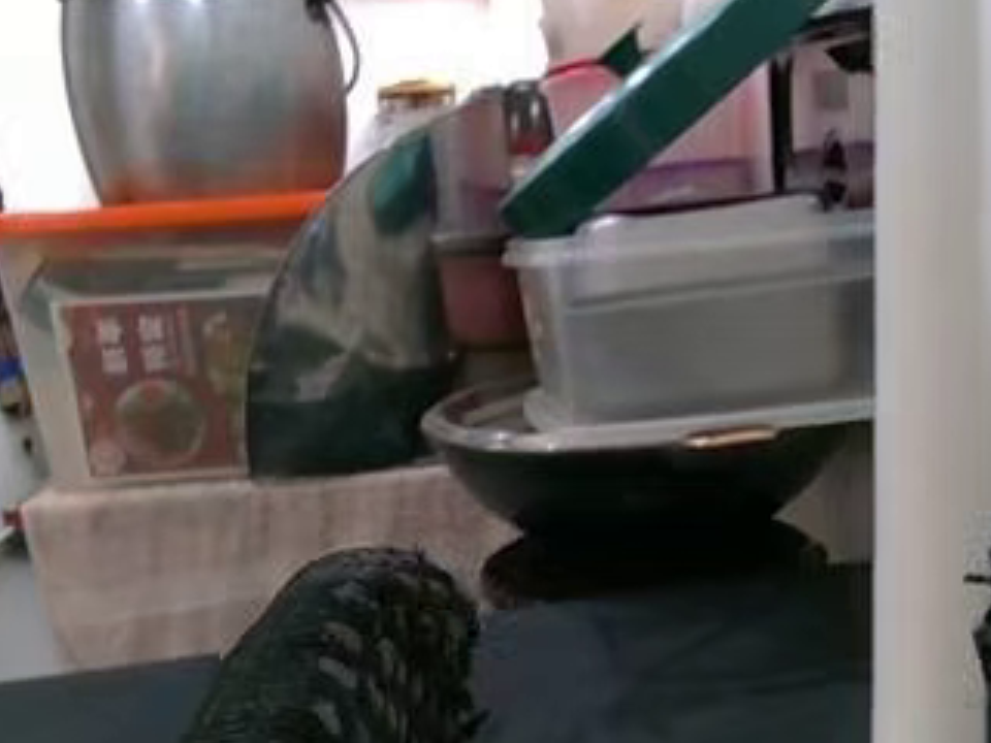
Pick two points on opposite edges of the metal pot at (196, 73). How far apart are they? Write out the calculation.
Real span ~ 24.3 cm
Edges: (65, 82), (340, 64)
Apparent span = sqrt((340 - 65)**2 + (82 - 64)**2) = 276 px
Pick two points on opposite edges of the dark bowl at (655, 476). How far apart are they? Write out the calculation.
Real span ~ 26.0 cm
Edges: (434, 448), (796, 494)
Apparent span = sqrt((796 - 434)**2 + (494 - 448)**2) = 365 px
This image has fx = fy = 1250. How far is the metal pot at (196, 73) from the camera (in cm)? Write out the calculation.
Distance = focal length * real span / apparent span = 1250 * 24.3 / 276 = 110.1 cm
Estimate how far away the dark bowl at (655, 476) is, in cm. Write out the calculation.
Distance = focal length * real span / apparent span = 1250 * 26.0 / 365 = 89.0 cm
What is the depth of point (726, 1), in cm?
79.5
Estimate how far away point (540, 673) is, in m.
0.656
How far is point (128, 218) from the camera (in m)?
1.060
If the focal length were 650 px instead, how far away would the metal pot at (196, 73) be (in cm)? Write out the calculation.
Distance = focal length * real span / apparent span = 650 * 24.3 / 276 = 57.2 cm
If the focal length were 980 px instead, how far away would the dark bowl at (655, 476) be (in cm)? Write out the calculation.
Distance = focal length * real span / apparent span = 980 * 26.0 / 365 = 69.8 cm
